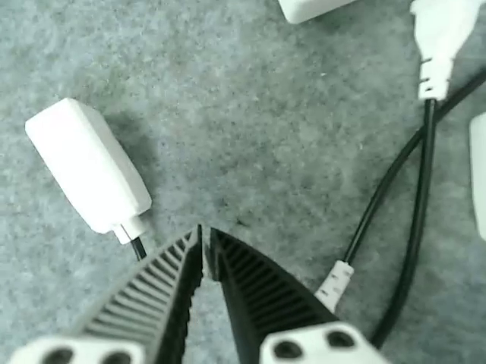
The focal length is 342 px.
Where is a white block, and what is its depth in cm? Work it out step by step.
Location: (87, 162)
Edges: (52, 105), (135, 237)
Apparent size = √((135 − 52)² + (237 − 105)²) = 156 px
Actual size ≈ 5.7 cm
Distance from the camera = focal length × actual size / apparent size = 342 × 5.7 / 156 = 12.5 cm
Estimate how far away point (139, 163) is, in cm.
15.0
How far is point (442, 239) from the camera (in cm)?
13.9
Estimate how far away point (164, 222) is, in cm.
15.0
